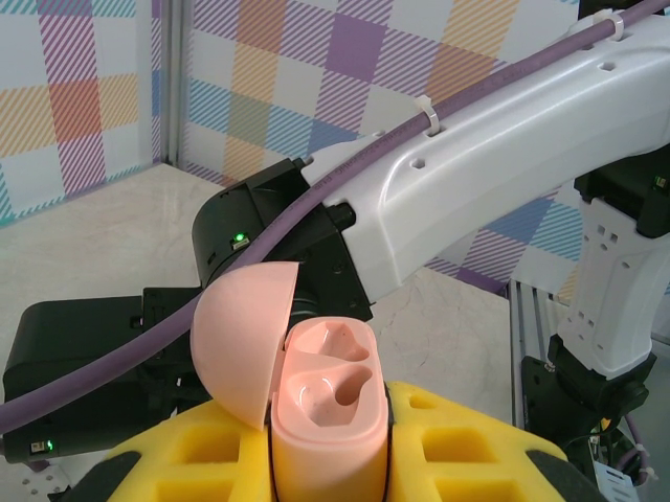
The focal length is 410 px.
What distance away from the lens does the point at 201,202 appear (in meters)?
0.73

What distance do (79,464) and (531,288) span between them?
726 millimetres

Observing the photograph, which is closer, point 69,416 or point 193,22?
point 69,416

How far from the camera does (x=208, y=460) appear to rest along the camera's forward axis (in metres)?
0.07

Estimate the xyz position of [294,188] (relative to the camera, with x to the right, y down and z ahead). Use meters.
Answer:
(-0.016, -0.029, 0.188)

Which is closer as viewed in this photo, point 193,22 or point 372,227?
point 372,227

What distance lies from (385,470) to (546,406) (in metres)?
0.49

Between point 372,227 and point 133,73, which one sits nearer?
point 372,227

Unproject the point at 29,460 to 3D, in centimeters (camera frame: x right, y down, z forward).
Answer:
(-12.4, 8.6, 16.8)

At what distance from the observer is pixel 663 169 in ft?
0.75

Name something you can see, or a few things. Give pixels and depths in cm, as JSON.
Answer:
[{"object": "open charging case", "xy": [326, 402], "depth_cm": 7.7}]

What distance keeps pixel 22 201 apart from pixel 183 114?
35.1 centimetres

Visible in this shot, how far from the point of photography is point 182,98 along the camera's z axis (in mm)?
821

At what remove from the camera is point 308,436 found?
0.214 ft

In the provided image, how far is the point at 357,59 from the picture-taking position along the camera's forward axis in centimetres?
68.5

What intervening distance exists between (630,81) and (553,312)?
61.7cm

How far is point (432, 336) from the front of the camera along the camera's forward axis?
0.57m

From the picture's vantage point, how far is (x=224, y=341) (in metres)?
0.08
